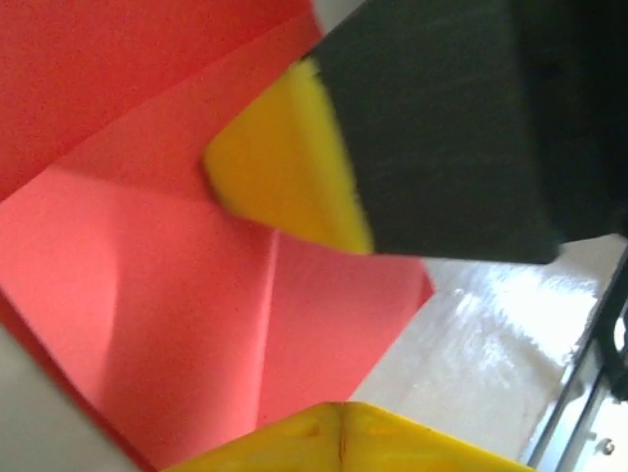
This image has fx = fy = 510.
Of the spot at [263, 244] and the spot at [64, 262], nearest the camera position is the spot at [64, 262].
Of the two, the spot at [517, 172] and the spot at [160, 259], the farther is the spot at [160, 259].
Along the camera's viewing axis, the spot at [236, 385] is 12.1 centimeters out.
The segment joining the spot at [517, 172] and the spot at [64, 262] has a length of 8.3 centimeters.
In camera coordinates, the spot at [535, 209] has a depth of 8.4 centimeters.
